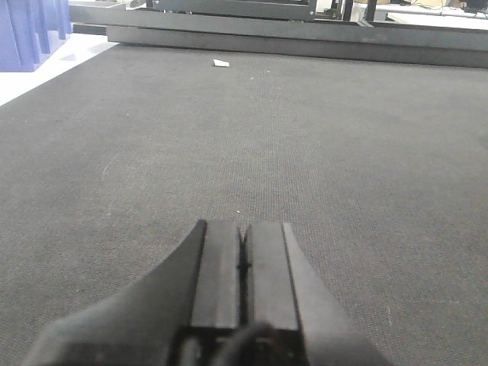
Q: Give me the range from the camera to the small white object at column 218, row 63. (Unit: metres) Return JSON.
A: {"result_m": 0.860}
